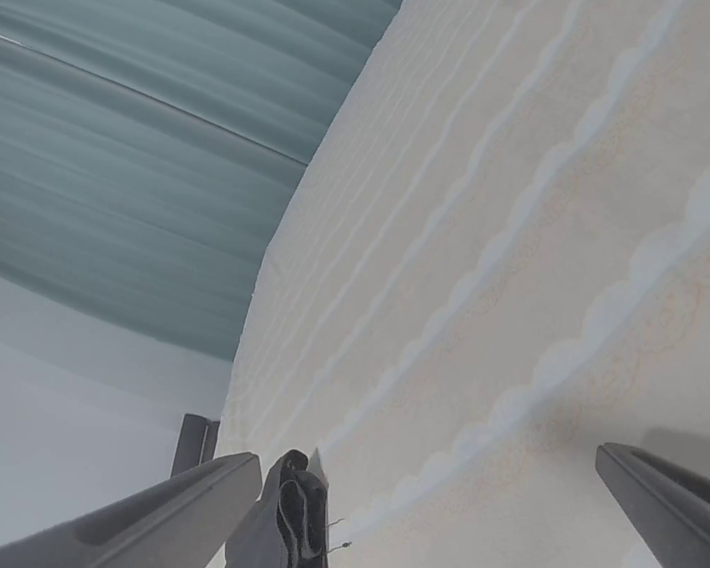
Between the surface at (171, 146) and the surface at (421, 23), how far is it? Reply in plain English. -> A straight line from the surface at (421, 23) to the surface at (171, 146) would be 56.8 in long.
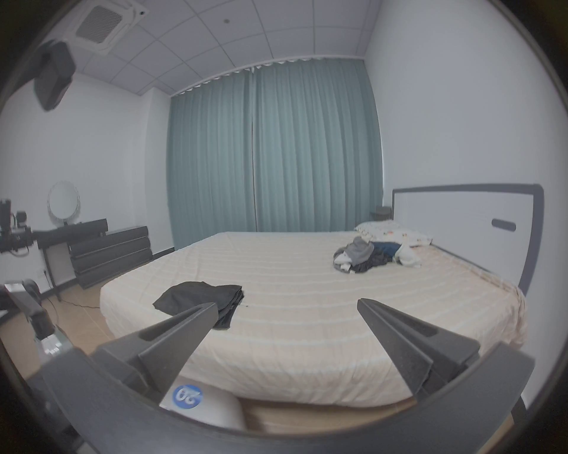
Between the surface at (422, 193) and the surface at (152, 295), how far is it? Reply in plain English. -> A straight line from the surface at (152, 295) to the surface at (422, 193) would be 72.2 in long.
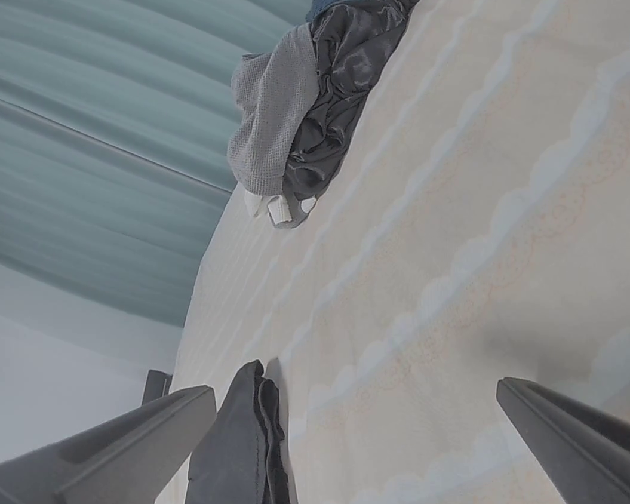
Between the surface at (489, 481) and the surface at (408, 278), how far is it? Reply in plain English. -> A straight line from the surface at (408, 278) to the surface at (489, 481) would be 4.3 in long.
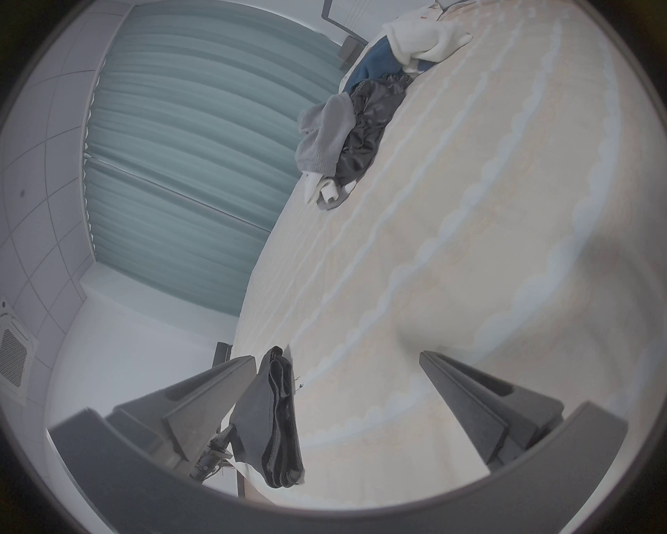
Between the surface at (480, 187) and the surface at (279, 354), how far is it? Reply in plain English. -> A straight line from the surface at (279, 354) to the surface at (480, 187) would be 13.6 in long.
